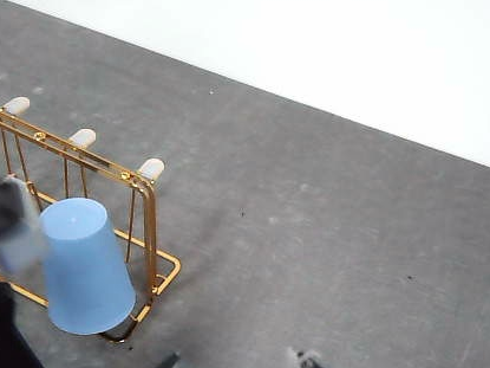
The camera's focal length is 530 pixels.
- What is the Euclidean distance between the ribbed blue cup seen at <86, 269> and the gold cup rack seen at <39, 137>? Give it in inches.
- That's roughly 5 in.
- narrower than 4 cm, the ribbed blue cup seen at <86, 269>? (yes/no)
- no
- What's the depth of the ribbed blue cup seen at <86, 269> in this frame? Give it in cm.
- It's about 45 cm away.
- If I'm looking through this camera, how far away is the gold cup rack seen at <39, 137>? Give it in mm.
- Roughly 466 mm.
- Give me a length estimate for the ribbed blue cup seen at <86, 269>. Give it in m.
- About 0.12 m.
